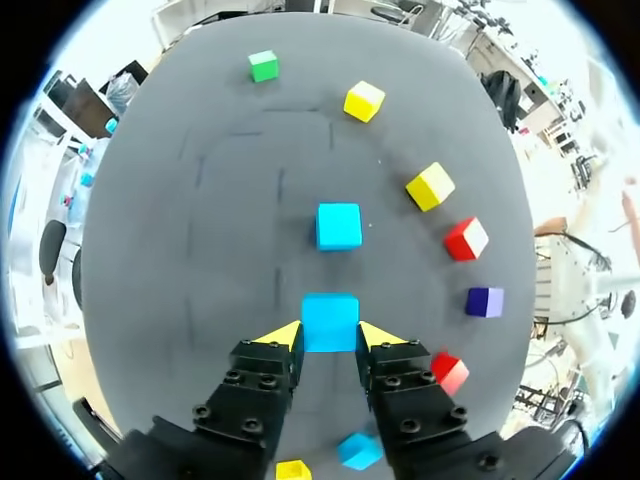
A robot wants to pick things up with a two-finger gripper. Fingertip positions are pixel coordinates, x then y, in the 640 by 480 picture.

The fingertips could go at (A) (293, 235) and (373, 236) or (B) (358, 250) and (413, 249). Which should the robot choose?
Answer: A

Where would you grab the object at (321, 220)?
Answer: [[302, 232], [366, 231]]

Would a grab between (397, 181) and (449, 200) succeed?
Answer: Yes

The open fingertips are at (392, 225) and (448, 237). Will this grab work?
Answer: No

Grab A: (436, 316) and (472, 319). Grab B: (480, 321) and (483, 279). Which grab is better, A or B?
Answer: B

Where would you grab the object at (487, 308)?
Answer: [[479, 278], [479, 323]]

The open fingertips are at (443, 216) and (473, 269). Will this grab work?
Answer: Yes

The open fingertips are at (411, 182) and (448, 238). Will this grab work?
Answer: No

